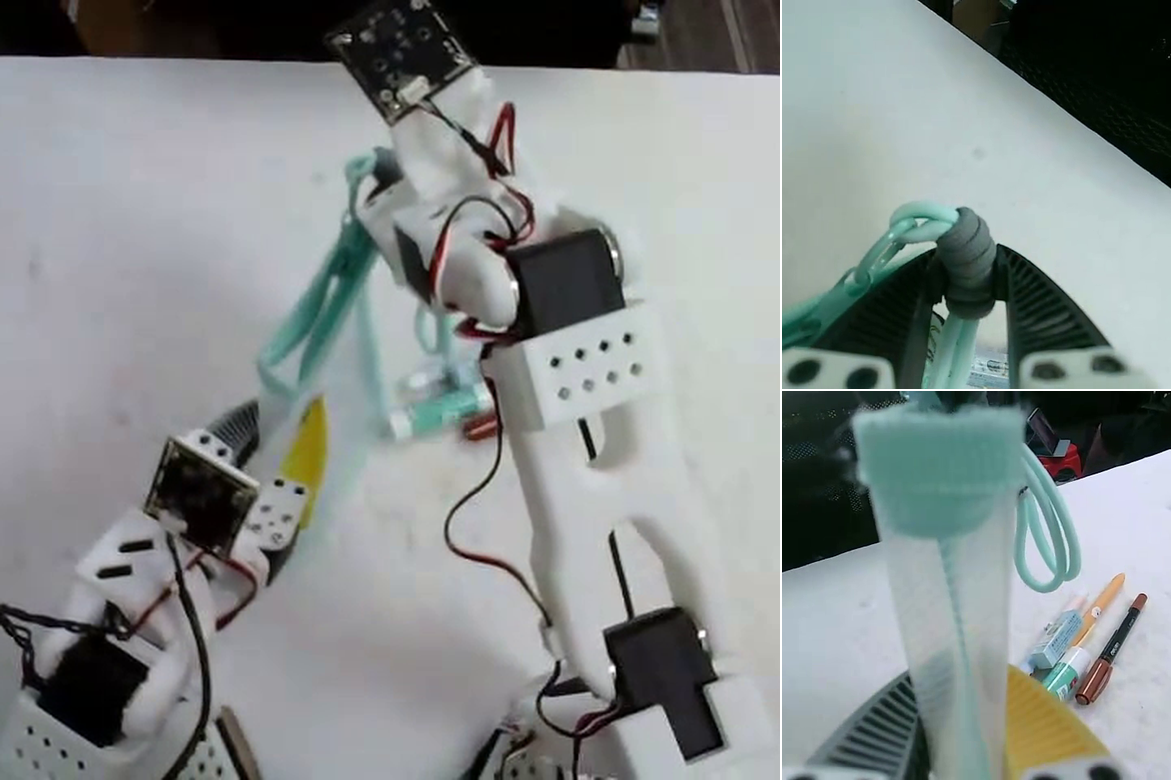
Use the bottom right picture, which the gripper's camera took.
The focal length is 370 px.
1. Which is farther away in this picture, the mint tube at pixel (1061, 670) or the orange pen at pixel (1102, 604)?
orange pen
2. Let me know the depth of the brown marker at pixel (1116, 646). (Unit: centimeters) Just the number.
28.3
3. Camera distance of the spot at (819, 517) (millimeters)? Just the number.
538
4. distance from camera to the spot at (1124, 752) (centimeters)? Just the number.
22.6
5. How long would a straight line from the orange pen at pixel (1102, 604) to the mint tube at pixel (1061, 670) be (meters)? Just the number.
0.093
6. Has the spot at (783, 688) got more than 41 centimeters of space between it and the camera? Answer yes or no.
No.
